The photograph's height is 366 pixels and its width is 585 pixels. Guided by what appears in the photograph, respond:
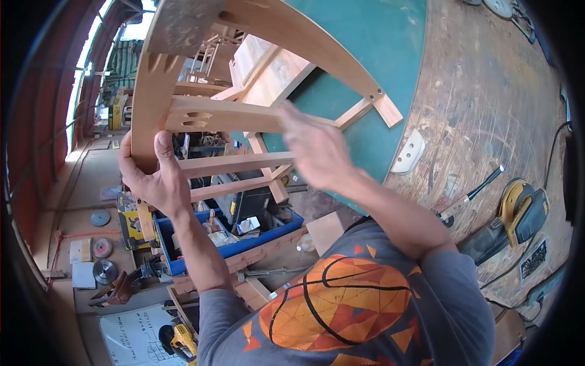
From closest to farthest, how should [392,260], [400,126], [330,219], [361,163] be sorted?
[392,260]
[400,126]
[361,163]
[330,219]

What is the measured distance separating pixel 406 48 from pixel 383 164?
1.009ft

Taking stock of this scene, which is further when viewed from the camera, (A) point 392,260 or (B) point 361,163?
(B) point 361,163

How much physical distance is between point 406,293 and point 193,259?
0.329 metres

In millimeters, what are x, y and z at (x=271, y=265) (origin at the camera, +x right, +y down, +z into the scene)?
(-162, 667, 1350)

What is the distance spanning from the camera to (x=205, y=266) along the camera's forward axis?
0.287 meters

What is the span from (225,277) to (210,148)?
2.233 metres

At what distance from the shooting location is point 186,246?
25.8cm

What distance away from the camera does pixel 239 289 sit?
3.596ft

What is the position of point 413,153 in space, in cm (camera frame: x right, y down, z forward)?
(28.2, -6.0, 37.0)

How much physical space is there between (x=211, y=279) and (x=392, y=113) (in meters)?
0.504

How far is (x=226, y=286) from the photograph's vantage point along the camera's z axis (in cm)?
32.7

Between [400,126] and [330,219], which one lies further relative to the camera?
[330,219]

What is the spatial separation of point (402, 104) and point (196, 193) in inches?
21.27

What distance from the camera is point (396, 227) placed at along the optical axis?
256 millimetres

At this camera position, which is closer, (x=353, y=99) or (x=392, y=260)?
(x=392, y=260)

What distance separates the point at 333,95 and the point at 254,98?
0.867 ft

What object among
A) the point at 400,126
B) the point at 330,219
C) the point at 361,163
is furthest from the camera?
the point at 330,219

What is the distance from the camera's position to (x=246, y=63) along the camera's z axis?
25.28 inches

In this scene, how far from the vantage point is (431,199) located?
1.177 feet

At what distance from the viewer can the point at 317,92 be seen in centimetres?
48.7

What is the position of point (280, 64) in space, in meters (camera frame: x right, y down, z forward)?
(-0.036, -0.338, 0.480)

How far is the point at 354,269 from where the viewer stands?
306 millimetres
